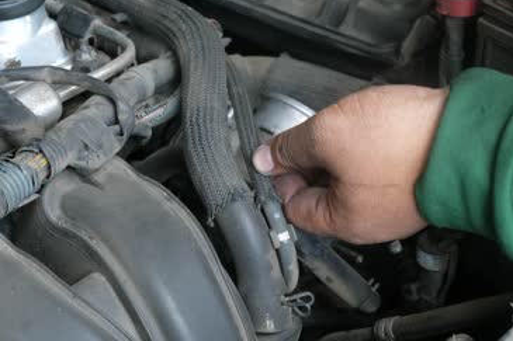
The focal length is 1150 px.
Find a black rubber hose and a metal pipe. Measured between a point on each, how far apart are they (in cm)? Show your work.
Black rubber hose: pixel (262, 181), depth: about 75.4 cm
Metal pipe: pixel (110, 66), depth: about 77.2 cm
Offset across the image: about 12.8 cm
Depth offset = 77.2 - 75.4 = 1.8 cm
Distance = sqrt(offset across the image^2 + depth offset^2) = sqrt(12.8^2 + 1.8^2) = 12.9 cm
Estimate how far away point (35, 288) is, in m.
0.614
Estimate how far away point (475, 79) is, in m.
0.719
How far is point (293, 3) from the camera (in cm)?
110.7
